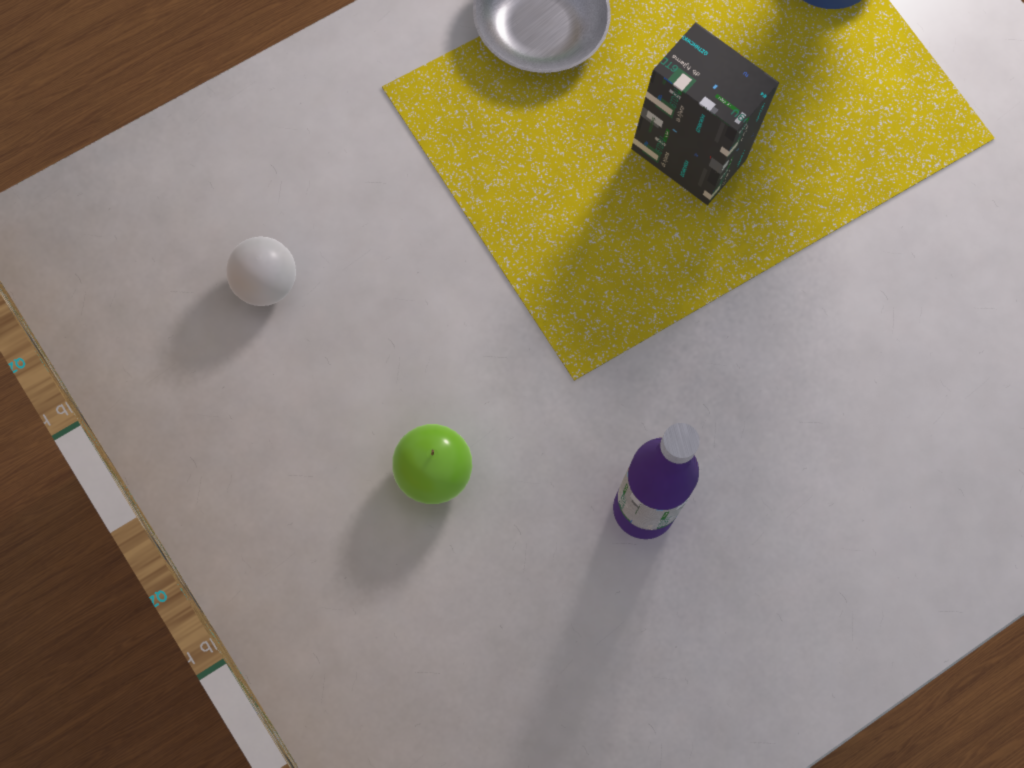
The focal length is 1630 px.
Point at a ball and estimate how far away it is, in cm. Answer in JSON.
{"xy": [261, 271], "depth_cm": 153.6}
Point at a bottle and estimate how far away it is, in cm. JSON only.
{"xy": [658, 483], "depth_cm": 138.9}
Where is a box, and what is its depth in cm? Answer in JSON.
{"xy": [702, 113], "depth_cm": 151.2}
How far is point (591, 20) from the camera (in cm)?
169.7
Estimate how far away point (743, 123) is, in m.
1.50
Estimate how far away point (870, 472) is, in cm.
157.3
